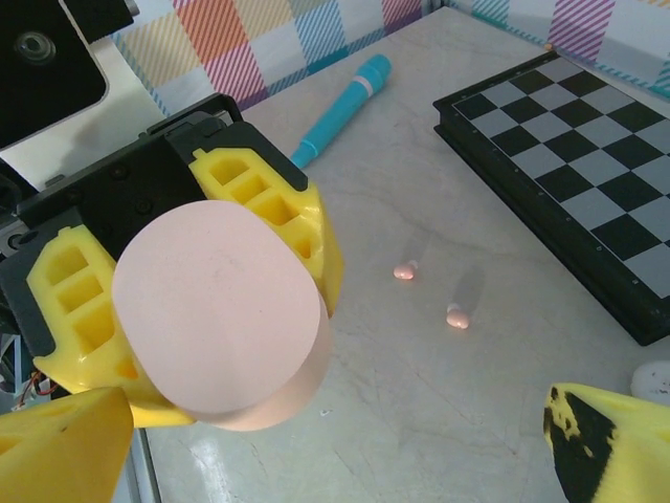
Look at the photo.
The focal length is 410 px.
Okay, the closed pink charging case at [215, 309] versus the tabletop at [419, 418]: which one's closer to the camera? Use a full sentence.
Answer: Of the two, the closed pink charging case at [215, 309] and the tabletop at [419, 418], the one nearest the camera is the closed pink charging case.
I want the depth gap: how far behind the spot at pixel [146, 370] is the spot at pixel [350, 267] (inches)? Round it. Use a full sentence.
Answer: Seen from the camera, the spot at pixel [350, 267] lies further off than the spot at pixel [146, 370] by about 15 inches.
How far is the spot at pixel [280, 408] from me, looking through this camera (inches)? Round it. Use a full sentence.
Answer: In camera coordinates, the spot at pixel [280, 408] has a depth of 3 inches.
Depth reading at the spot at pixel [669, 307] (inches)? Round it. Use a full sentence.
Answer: By my estimate, the spot at pixel [669, 307] is 13 inches from the camera.
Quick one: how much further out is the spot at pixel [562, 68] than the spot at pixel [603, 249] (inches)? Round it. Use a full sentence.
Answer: In this image, the spot at pixel [562, 68] is behind the spot at pixel [603, 249] by roughly 6 inches.
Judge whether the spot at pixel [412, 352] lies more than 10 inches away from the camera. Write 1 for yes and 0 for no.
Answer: 1
